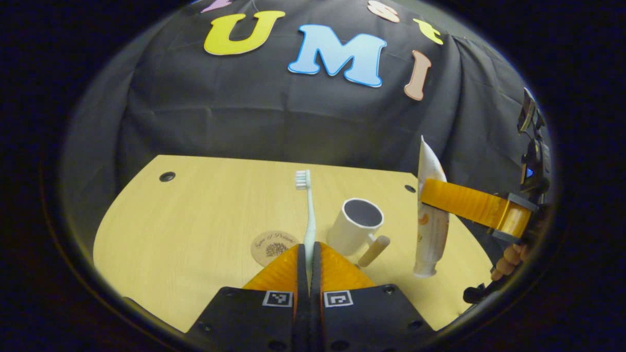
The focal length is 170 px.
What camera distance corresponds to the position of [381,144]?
30.43 inches

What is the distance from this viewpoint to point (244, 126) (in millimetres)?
624

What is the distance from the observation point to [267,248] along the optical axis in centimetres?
30.5

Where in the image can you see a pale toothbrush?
[309, 214]

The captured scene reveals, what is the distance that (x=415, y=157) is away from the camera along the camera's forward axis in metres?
0.850

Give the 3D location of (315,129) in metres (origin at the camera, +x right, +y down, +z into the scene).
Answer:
(0.011, -0.231, 0.694)

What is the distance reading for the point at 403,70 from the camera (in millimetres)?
560

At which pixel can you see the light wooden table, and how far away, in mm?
[185, 219], 302 mm

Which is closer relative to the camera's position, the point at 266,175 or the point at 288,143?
the point at 266,175

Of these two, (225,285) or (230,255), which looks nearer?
(225,285)

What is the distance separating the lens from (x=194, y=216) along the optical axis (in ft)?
1.062

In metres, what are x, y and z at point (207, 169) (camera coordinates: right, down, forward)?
(-0.382, -0.027, 0.513)

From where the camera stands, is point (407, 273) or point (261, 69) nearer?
point (407, 273)

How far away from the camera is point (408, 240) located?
38.6 cm

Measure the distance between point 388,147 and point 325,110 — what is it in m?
0.395

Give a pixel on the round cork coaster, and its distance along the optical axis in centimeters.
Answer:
(272, 247), 31.1 centimeters

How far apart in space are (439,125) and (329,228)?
3.144 ft

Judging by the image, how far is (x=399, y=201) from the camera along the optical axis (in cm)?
56.6

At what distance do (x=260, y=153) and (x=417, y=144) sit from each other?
2.796ft

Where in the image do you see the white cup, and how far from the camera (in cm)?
(354,233), 28.5 cm

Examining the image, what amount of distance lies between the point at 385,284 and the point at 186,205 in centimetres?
53.4
